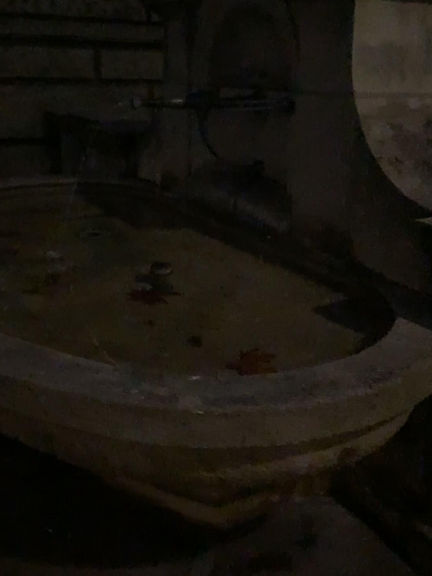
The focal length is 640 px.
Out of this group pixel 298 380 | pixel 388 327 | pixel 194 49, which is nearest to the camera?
pixel 298 380

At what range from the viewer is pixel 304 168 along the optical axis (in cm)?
229

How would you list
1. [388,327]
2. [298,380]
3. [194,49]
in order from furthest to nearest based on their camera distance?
[194,49] → [388,327] → [298,380]

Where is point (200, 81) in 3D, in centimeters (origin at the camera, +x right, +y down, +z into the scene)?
(-8, -99, 300)

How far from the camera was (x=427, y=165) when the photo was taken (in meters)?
2.00

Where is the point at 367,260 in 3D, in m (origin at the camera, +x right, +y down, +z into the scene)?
(0.49, -0.09, 2.05)

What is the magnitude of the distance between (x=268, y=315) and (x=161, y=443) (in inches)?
57.7

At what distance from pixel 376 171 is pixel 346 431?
2.88 ft

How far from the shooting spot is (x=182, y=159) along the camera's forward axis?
3.31 m

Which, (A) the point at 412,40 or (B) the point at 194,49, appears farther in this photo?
(B) the point at 194,49

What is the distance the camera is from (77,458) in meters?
1.56

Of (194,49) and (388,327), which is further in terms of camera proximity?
(194,49)

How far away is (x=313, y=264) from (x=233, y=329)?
33.9 inches

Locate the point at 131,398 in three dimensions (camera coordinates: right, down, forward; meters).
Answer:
(-0.17, 0.22, 1.32)

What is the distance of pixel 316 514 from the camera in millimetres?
2168

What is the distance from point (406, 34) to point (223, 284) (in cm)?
148

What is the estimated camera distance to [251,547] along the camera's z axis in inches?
79.9

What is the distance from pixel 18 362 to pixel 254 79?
1710 millimetres

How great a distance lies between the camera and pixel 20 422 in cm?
158

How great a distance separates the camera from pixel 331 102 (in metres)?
2.07

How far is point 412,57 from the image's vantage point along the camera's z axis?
2.08m

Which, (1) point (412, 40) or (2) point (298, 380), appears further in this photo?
(1) point (412, 40)

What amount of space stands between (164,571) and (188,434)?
0.83 metres
